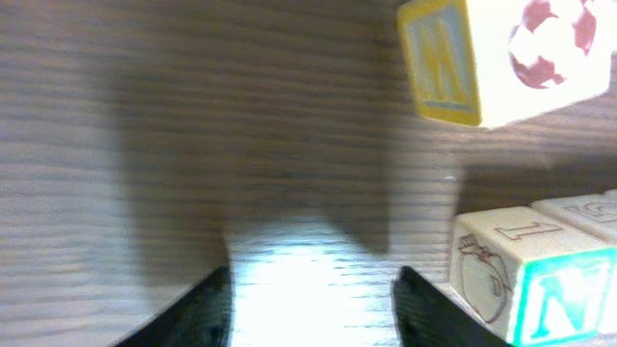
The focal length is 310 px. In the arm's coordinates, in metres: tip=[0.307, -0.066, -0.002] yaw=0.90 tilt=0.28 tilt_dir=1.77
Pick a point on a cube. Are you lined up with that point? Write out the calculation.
Cube: pixel (532, 266)
Going straight down, the gripper lands at: (304, 272)
Gap right in the image ≈ 0.054 m
Gap up in the image ≈ 0.014 m
Image right, in the arm's axes = (cos(yaw), sin(yaw)) = (cos(0.90), sin(0.90)) = (0.622, 0.783)
Image up, in the arm's axes = (-sin(yaw), cos(yaw)) = (-0.783, 0.622)
Move = gap right · image right + gap up · image up = 0.054 · (0.622, 0.783) + 0.014 · (-0.783, 0.622) = (0.023, 0.051) m
Target = tip + move = (0.307, -0.066) + (0.023, 0.051) = (0.330, -0.015) m
Length of the move = √(0.023² + 0.051²) = 0.056 m
Lined up (within 0.02 m)? 0.056 ≥ 0.02, so no
